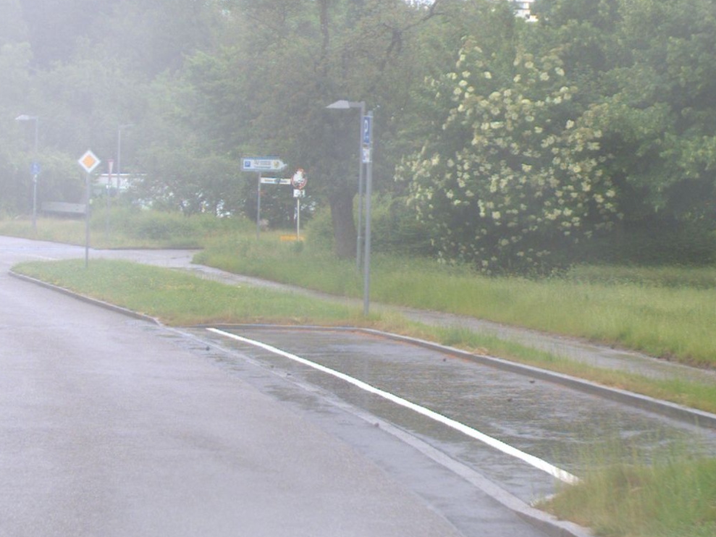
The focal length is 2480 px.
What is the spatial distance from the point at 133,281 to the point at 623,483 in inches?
1537

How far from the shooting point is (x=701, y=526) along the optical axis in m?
11.9

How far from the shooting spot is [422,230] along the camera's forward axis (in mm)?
62374

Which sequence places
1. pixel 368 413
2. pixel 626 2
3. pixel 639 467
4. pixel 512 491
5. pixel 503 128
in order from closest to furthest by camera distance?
pixel 639 467, pixel 512 491, pixel 368 413, pixel 503 128, pixel 626 2

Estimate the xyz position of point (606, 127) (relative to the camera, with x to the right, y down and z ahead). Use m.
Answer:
(4.92, -2.79, 49.27)

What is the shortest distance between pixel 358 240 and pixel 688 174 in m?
15.7

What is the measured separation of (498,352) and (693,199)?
2203 centimetres

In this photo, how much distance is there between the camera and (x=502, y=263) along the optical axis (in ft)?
170

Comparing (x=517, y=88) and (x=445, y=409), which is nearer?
(x=445, y=409)

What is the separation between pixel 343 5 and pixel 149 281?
10445 mm

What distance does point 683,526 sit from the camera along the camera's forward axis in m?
12.0

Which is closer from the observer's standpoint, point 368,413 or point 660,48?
point 368,413

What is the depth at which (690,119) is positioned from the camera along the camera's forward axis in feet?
163

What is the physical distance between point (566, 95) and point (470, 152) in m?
2.94

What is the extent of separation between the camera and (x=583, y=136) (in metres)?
50.0

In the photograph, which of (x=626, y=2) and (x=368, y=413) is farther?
(x=626, y=2)

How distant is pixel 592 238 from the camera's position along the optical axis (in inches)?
2001

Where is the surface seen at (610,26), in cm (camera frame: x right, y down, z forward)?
(604, -575, 5946)

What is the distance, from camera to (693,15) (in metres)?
51.8

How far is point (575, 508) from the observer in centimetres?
1333

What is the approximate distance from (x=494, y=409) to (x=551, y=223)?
2829cm

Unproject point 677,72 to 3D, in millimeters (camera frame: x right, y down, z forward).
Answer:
(6599, -4018, 51300)

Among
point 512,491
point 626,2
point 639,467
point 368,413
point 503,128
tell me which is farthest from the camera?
point 626,2
